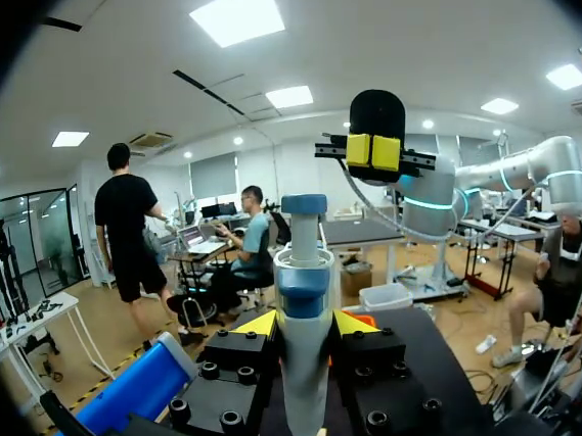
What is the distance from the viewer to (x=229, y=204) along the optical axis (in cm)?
560.8

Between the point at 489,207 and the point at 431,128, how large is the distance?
2.33 meters

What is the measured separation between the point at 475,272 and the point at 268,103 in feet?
12.75

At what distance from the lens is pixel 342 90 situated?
2.69 m

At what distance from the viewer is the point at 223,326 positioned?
188.8 cm

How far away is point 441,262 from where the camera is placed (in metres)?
1.99

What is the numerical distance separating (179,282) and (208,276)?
55.0cm

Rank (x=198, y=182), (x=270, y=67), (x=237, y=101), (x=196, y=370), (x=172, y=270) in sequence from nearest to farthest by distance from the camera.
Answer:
(x=196, y=370) → (x=270, y=67) → (x=237, y=101) → (x=172, y=270) → (x=198, y=182)

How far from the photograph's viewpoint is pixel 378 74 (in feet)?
7.00

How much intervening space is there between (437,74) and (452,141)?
3707 mm

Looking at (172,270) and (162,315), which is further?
(172,270)

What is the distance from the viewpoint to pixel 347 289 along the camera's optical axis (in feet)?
7.42

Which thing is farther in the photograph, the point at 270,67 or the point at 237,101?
the point at 237,101

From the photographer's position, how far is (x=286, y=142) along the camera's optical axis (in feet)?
16.90

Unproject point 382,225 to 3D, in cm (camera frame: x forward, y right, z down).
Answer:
(225.2, 100.1, 7.2)

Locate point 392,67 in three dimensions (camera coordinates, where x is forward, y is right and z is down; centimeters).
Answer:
(193.4, 116.7, -183.1)

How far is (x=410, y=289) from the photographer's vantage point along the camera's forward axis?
1965 millimetres

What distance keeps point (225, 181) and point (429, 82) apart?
5087 mm

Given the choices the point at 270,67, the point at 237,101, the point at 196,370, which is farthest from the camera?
the point at 237,101

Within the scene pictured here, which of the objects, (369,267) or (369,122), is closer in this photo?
(369,122)

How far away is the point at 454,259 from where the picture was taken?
2690 millimetres

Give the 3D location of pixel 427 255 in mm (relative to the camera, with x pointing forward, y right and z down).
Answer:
(3116, 2289, 615)

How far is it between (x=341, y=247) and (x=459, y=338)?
4.268 ft
